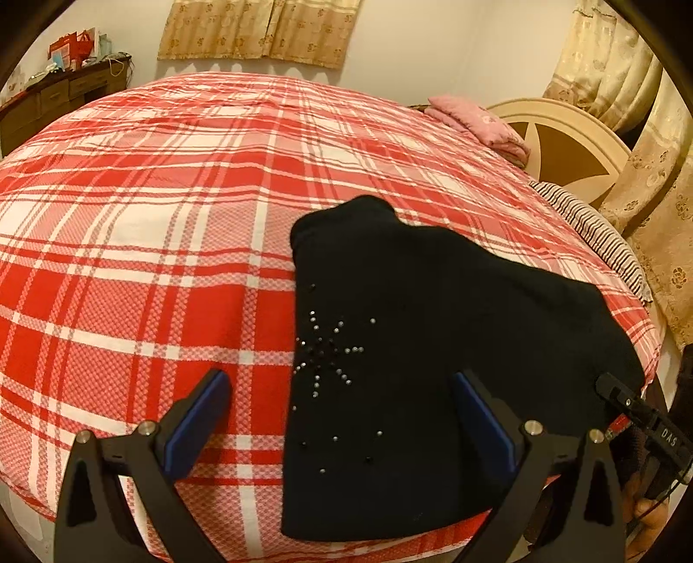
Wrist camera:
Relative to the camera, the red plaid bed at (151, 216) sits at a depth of 138 mm.
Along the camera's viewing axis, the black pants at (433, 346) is 108 mm out.
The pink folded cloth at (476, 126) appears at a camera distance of 949 mm.
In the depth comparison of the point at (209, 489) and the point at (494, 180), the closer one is the point at (209, 489).
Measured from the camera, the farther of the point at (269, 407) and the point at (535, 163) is the point at (535, 163).
